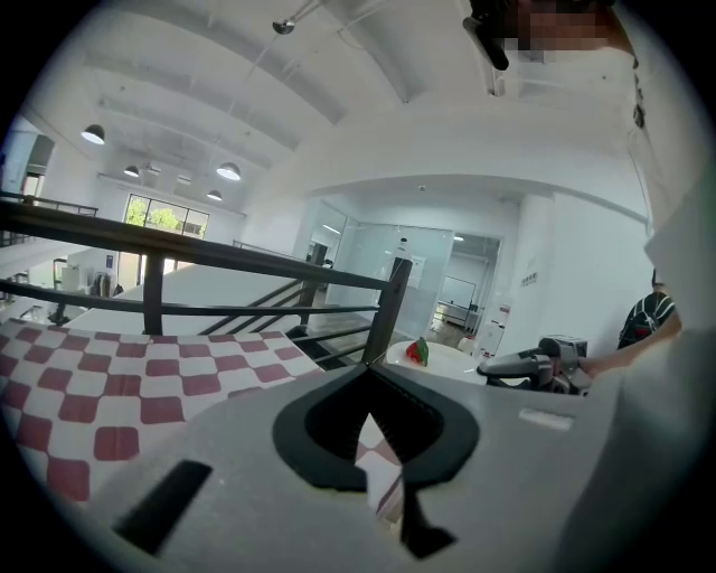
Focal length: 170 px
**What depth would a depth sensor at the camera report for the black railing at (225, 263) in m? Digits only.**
0.50

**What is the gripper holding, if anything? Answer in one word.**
Nothing

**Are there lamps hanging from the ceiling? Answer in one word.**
Yes

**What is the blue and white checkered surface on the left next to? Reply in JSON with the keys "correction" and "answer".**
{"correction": "The checkered surface is dark red and white, not blue and white.", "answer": "a dark metal railing"}

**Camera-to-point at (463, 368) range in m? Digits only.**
0.23

